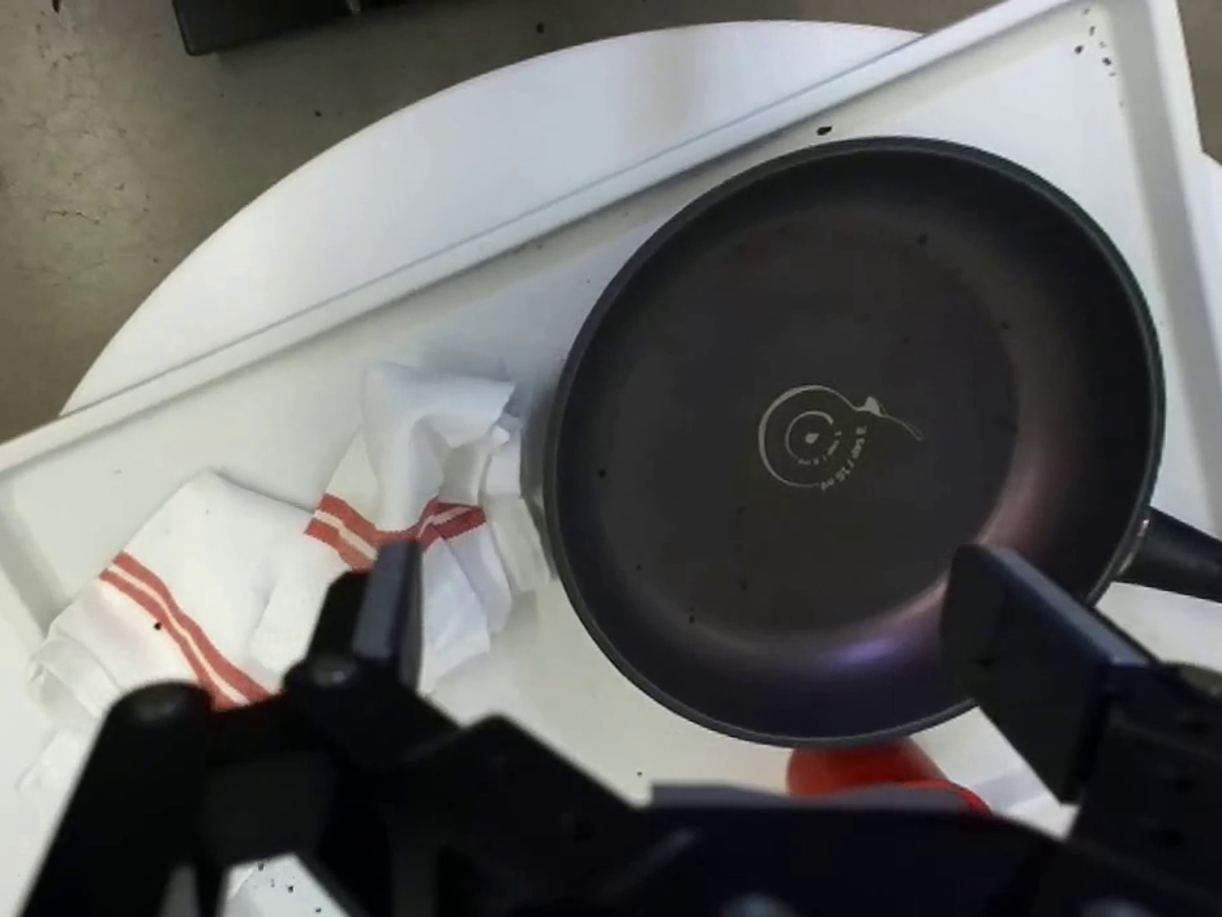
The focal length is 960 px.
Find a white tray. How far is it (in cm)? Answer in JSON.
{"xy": [445, 305], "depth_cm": 50.2}
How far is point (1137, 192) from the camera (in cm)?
49.6
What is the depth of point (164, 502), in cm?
51.9
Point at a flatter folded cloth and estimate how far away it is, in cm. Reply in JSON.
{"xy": [211, 573], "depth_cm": 50.9}
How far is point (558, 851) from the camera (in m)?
0.081
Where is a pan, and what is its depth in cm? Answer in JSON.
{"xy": [836, 377], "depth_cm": 51.5}
